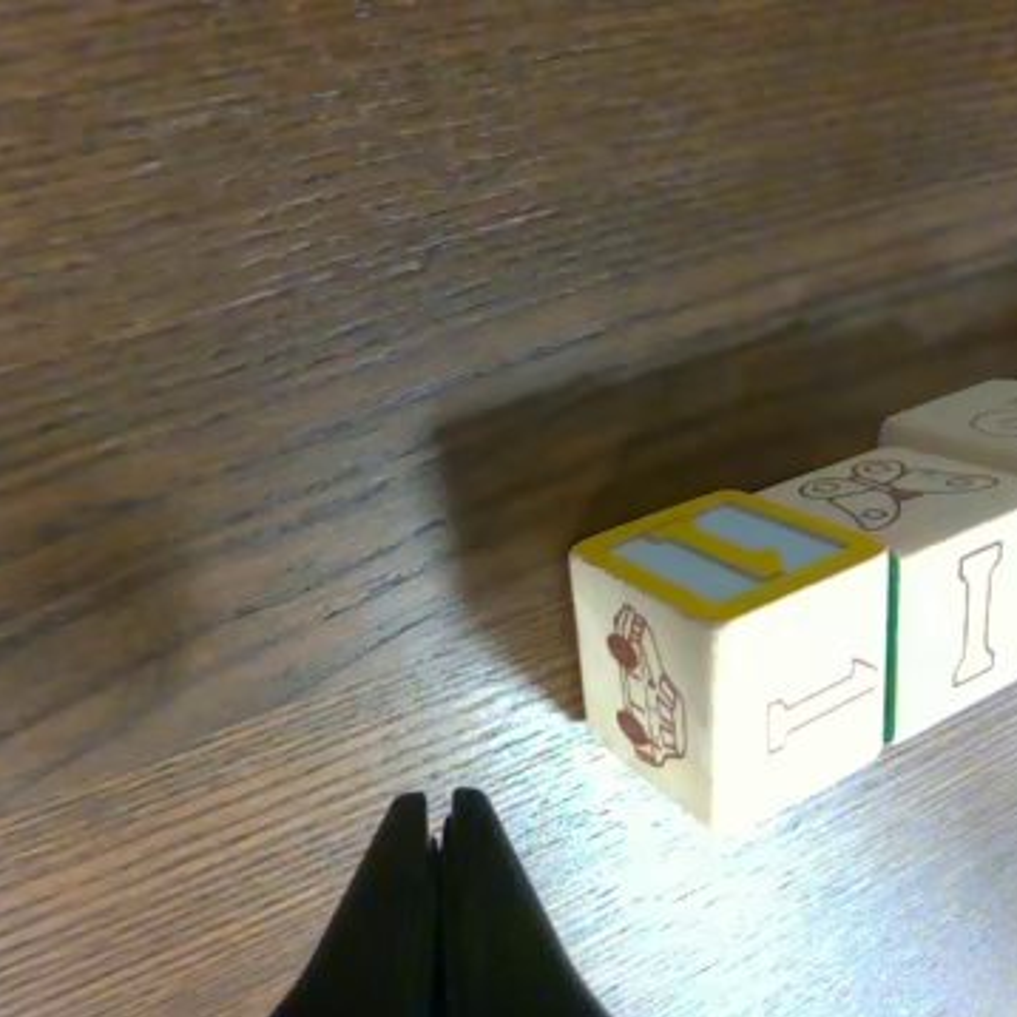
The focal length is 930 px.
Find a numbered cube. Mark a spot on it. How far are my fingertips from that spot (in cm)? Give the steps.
Where the fingertips would meet: pixel (438, 840), depth ≈ 9.5 cm
Numbered cube: pixel (734, 586), depth ≈ 11.1 cm
Forward = object depth − fingertip depth = 11.1 − 9.5 = 1.6 cm
Right of the fingertips ≈ 3.5 cm
Down from the fingertips ≈ -2.5 cm
Straight-line distance = √(forward² + right² + down²) = √(1.6² + 3.5² + (-2.5)²) = 4.6 cm
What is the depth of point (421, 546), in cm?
11.9
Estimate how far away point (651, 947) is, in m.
0.160
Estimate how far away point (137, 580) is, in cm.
10.4
